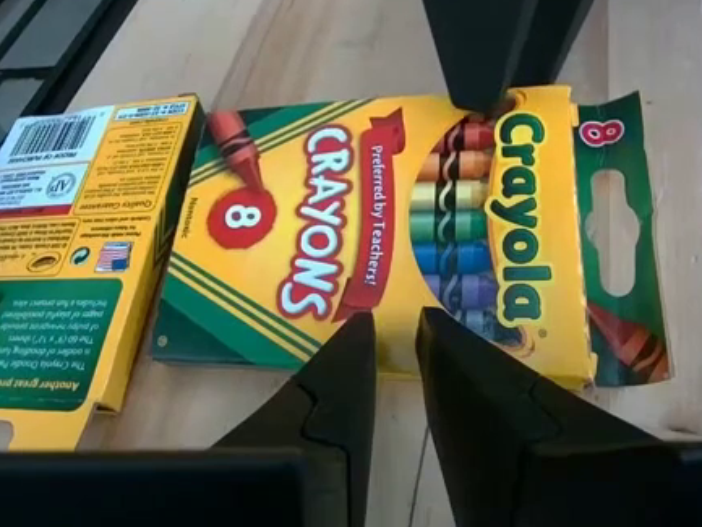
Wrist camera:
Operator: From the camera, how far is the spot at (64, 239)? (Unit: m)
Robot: I'd say 0.146 m.
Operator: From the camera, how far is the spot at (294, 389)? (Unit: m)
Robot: I'd say 0.073 m.
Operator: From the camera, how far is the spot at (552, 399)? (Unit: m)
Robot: I'd say 0.071 m.
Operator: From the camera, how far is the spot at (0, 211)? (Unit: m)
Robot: I'd say 0.157 m.
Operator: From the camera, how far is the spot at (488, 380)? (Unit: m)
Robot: I'd say 0.078 m.
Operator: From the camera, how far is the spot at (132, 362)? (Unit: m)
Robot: I'd say 0.131 m.
